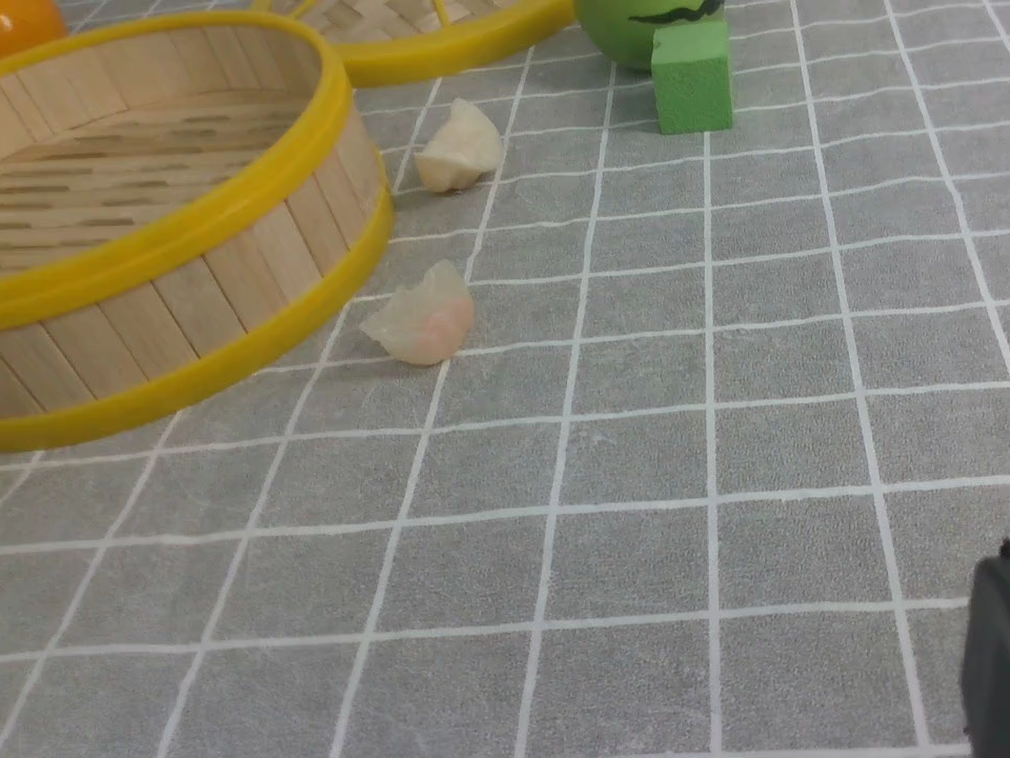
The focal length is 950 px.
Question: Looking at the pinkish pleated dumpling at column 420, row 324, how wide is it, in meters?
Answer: 0.037 meters

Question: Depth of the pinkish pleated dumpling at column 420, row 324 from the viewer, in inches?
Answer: 13.7 inches

